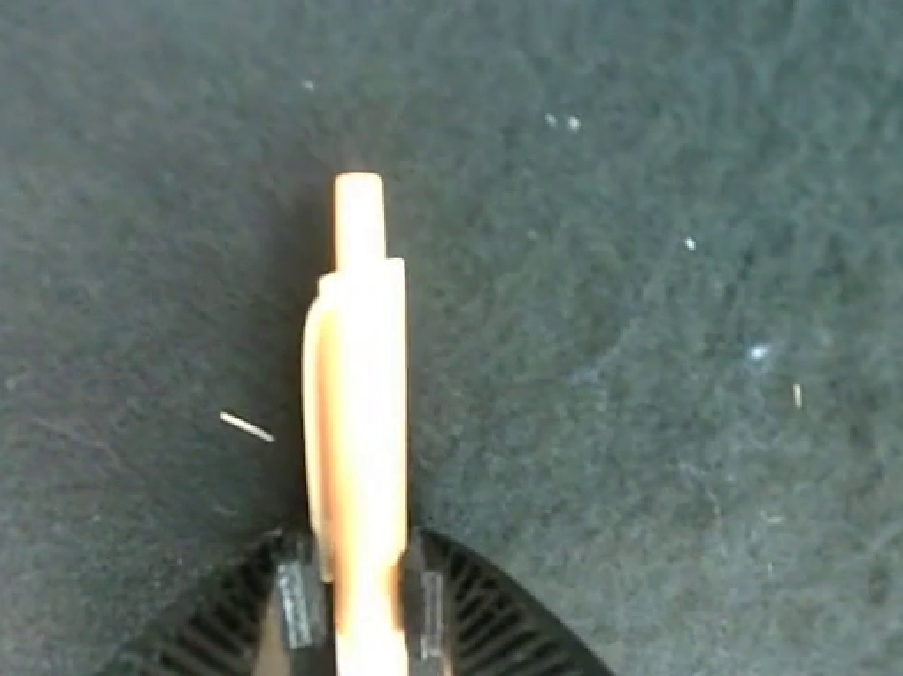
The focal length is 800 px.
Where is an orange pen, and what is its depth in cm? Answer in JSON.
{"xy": [358, 388], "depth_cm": 10.3}
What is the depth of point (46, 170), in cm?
10.0
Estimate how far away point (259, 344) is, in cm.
11.0
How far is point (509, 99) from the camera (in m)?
0.099
